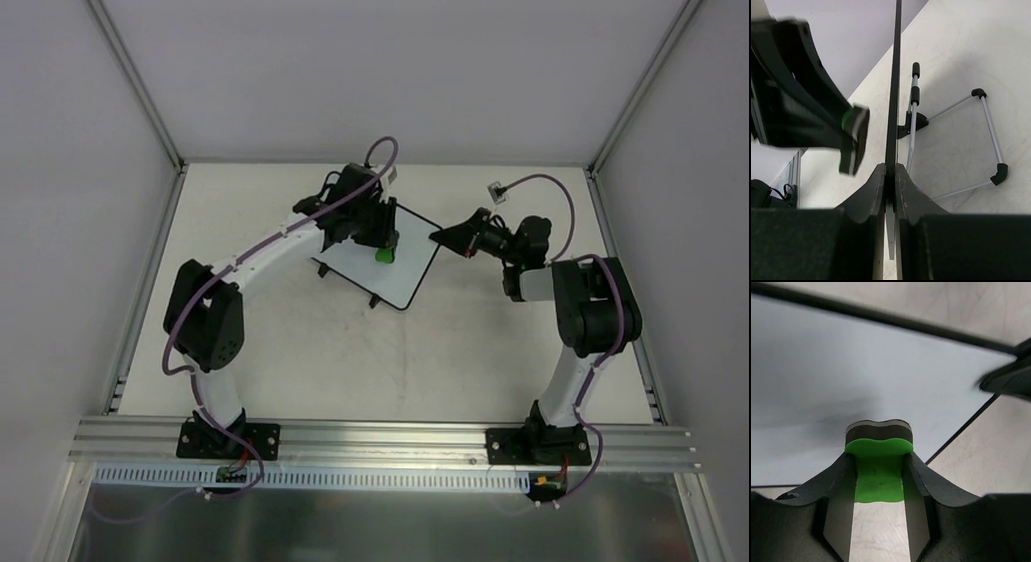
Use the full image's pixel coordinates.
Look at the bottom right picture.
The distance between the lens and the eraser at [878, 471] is 5 inches.
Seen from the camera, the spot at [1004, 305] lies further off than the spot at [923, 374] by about 8 inches.
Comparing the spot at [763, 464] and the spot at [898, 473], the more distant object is the spot at [763, 464].
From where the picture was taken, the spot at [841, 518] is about 3 inches away.
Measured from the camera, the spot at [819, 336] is 5 inches away.
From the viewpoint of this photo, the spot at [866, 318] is 5 inches away.
